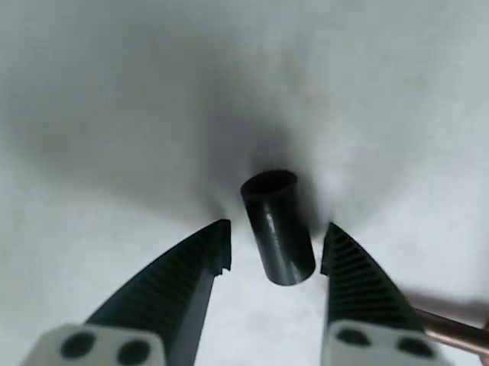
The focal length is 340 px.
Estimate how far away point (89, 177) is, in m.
0.118
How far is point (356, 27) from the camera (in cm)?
9.5
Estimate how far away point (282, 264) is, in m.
0.113
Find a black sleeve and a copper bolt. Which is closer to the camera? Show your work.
Black sleeve: at (278, 226), depth: about 10.8 cm
Copper bolt: at (451, 332), depth: about 13.0 cm
Depths: 10.8 < 13.0
Answer: black sleeve
